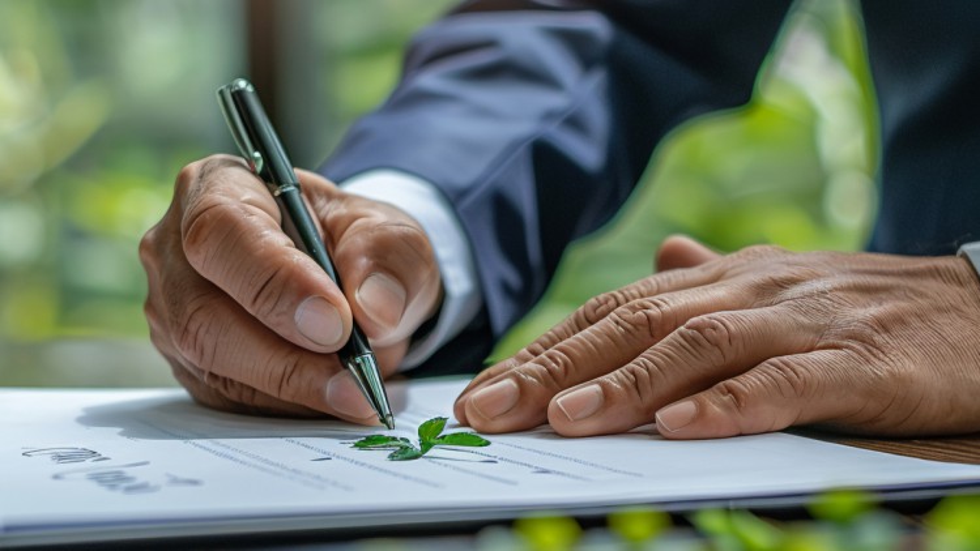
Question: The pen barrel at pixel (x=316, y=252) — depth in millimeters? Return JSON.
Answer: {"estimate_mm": 626}

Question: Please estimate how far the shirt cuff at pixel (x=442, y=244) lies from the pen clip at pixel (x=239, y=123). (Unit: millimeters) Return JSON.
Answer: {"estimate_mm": 115}

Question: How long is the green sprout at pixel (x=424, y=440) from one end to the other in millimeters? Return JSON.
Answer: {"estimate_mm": 41}

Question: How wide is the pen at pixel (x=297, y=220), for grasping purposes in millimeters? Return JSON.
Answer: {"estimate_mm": 9}

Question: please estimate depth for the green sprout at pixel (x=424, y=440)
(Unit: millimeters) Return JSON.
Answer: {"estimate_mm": 542}

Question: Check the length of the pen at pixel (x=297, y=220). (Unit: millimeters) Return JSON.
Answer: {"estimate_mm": 137}

